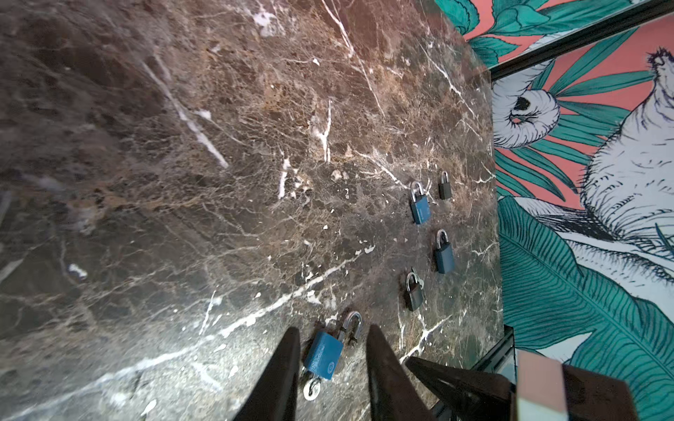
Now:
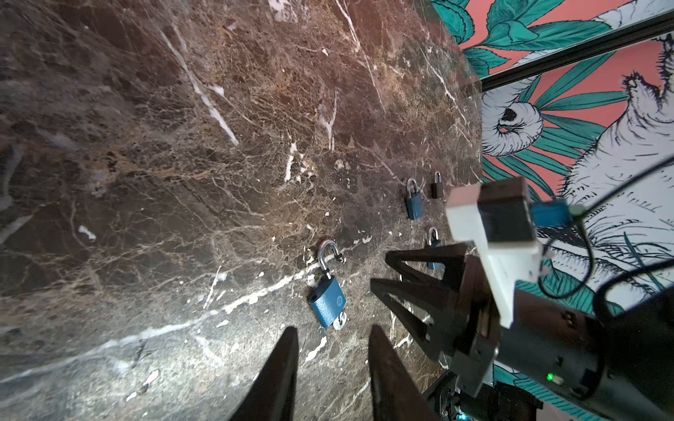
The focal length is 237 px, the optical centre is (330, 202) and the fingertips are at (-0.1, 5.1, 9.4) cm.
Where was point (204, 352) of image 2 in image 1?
[202, 378]
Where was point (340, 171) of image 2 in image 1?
[338, 182]
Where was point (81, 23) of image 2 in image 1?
[62, 65]
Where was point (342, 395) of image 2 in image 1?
[350, 410]
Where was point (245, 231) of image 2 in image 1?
[239, 253]
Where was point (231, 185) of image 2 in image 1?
[222, 208]
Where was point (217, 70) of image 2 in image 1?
[203, 94]
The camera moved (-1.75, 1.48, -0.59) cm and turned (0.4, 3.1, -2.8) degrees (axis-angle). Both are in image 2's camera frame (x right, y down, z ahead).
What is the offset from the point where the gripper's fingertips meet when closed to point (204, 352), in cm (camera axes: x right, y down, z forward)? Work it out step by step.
Match in image 1: (202, 378)
Lens distortion: small
With the camera's turn undone = (202, 378) rotated by (-0.4, -3.1, 2.8) degrees = (175, 379)
Parallax in x = 175 − 204 = -29 px
Pixels from centre = 175 − 330 = -155 px
Depth = (focal length × move right − pixels from centre × move ahead) ÷ parallax = (237 × (-1.75) − (-155) × (-0.59)) ÷ (-29) = (-414.75 − 91.45) ÷ (-29) = -506.2 ÷ (-29) = 17.5 cm
Right of the camera ≈ -9.4 cm
Down from the camera ≈ 10.4 cm
Offset = (right, down, depth) − fingertips = (-9.4, 10.4, 17.5) − (-0.1, 5.1, 9.4) = (-9.3, 5.3, 8.1) cm
Would closing now pinch that exact spot? no
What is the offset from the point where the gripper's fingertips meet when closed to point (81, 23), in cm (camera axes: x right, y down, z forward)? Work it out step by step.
Match in image 1: (62, 65)
Lens distortion: small
With the camera's turn undone = (62, 65) rotated by (-0.4, -3.1, 2.8) degrees = (40, 44)
Parallax in x = 40 − 81 = -41 px
Pixels from centre = 40 − 330 = -290 px
Depth = (focal length × move right − pixels from centre × move ahead) ÷ parallax = (237 × (-1.75) − (-290) × (-0.59)) ÷ (-41) = (-414.75 − 171.1) ÷ (-41) = -585.85 ÷ (-41) = 14.3 cm
Right of the camera ≈ -15.1 cm
Down from the camera ≈ -10.2 cm
Offset = (right, down, depth) − fingertips = (-15.1, -10.2, 14.3) − (-0.1, 5.1, 9.4) = (-15.0, -15.3, 4.9) cm
Would closing now pinch that exact spot? no
